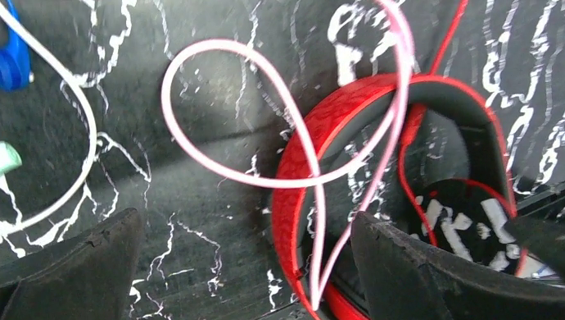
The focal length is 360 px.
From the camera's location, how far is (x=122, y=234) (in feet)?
0.40

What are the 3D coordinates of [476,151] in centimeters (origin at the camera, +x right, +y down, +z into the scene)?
(13.8, -0.6, 26.5)

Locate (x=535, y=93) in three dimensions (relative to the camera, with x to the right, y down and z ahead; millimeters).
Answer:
(221, -57, 330)

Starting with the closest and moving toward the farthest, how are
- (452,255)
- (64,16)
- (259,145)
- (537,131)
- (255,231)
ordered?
(452,255) < (64,16) < (259,145) < (255,231) < (537,131)

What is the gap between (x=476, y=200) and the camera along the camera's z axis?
26.0 centimetres

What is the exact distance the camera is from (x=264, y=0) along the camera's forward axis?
0.604ft

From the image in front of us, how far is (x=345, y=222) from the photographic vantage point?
0.28 metres

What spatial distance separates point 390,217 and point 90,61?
0.25m

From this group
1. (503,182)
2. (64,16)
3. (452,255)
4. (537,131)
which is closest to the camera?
(452,255)

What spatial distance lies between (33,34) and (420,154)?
0.26m

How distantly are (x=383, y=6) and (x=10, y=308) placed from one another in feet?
0.74

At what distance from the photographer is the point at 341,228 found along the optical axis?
0.918 feet

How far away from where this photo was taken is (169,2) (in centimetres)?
16.3

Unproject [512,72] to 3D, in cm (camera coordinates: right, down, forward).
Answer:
(18.4, -7.0, 30.2)

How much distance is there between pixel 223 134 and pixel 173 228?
6.5cm

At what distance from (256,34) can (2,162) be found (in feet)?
0.45

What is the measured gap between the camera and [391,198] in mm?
293

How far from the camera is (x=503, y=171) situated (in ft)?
0.86

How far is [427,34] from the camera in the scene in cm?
24.4

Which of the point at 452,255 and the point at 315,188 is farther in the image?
the point at 315,188

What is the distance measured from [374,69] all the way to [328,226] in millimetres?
116

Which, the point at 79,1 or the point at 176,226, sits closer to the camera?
the point at 79,1

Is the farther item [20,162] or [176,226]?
[176,226]
